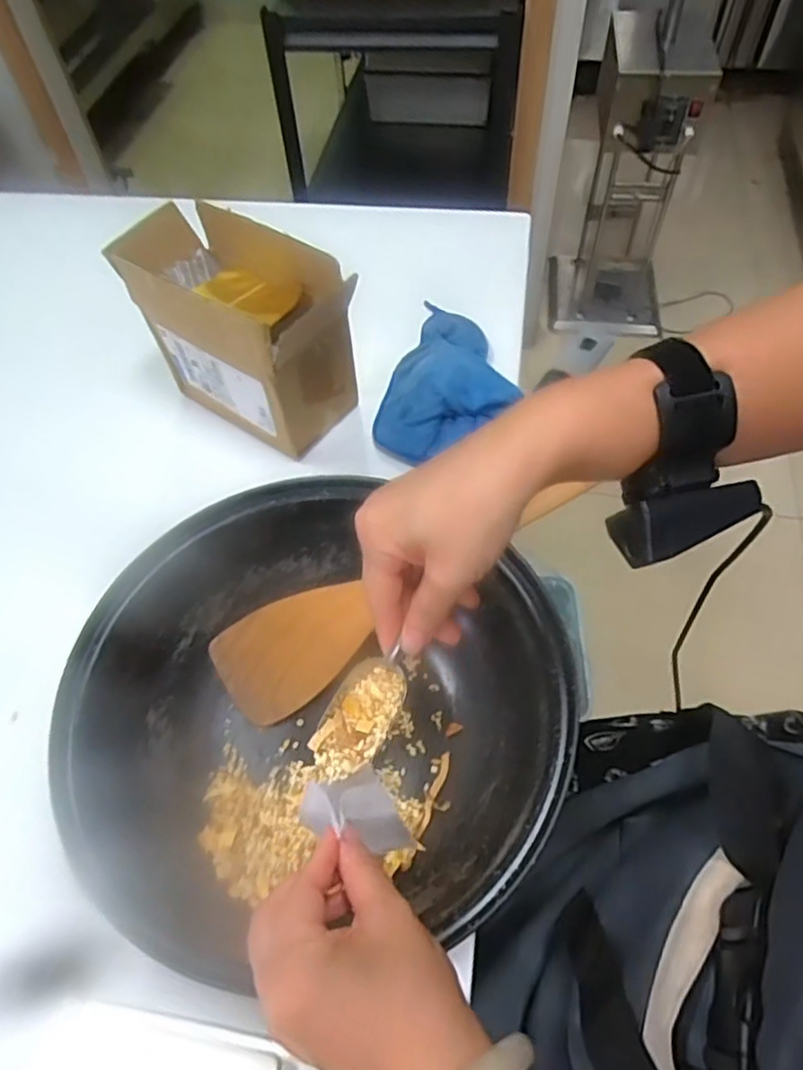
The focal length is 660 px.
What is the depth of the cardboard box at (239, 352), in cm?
61.8
